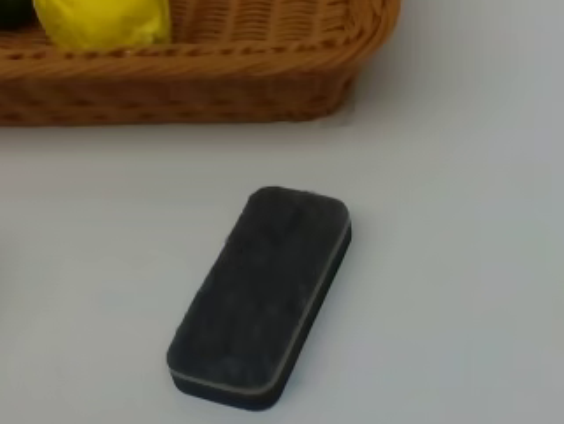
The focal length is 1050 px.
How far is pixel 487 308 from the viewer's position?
464 millimetres

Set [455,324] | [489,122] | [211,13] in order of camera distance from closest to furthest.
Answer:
1. [455,324]
2. [489,122]
3. [211,13]

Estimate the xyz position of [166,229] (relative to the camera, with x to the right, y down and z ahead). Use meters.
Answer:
(-0.057, 0.009, 0.523)

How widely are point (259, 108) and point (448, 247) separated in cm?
12.9

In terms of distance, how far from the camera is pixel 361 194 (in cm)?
52.2

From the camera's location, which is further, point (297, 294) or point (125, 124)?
point (125, 124)

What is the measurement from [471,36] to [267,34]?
11.6 cm

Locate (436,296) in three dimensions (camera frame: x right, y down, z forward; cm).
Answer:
(6.9, 3.8, 47.2)

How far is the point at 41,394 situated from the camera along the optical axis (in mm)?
467

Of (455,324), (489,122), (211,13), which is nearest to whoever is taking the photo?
(455,324)

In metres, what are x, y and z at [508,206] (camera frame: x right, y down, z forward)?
(0.108, -0.003, 0.502)

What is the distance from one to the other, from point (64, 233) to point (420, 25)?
233 millimetres

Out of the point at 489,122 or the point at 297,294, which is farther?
the point at 489,122

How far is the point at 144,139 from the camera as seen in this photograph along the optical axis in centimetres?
57.0

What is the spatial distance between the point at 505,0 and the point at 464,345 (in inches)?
9.54

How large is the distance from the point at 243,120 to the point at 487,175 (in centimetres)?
13.4

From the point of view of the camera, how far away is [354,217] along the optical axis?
0.511 meters

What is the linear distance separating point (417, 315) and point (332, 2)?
230 millimetres

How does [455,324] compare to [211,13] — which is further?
[211,13]

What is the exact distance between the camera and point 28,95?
556 millimetres

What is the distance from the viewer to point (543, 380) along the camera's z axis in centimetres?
43.5

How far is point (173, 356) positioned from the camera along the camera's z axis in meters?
0.452

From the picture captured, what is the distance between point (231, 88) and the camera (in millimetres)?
536
